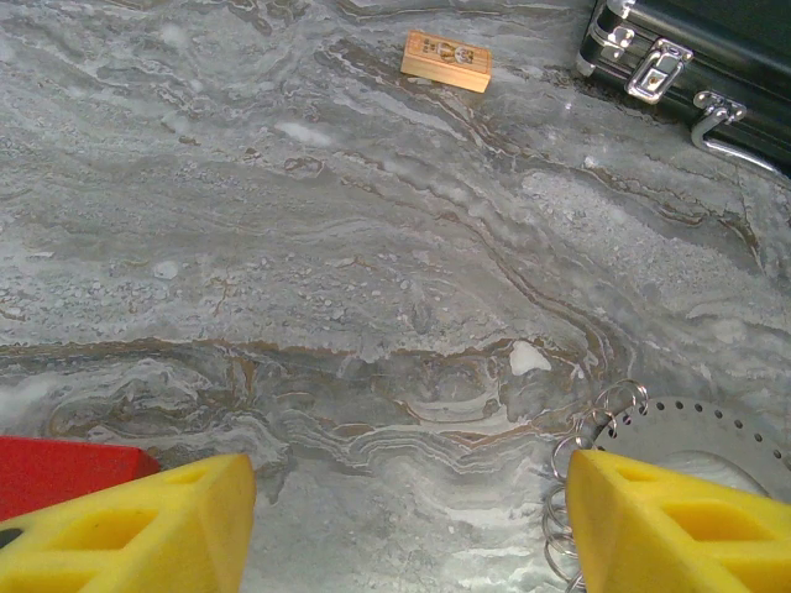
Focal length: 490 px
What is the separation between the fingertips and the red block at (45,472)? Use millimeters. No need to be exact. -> 131 millimetres
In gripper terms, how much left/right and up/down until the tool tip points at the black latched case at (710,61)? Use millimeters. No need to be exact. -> 197 millimetres to the right; 76 millimetres up
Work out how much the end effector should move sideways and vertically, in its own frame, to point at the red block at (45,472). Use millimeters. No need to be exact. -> 115 millimetres to the left; 45 millimetres down
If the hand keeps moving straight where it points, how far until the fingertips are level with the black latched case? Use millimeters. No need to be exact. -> 283 millimetres
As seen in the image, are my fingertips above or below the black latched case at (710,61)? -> below
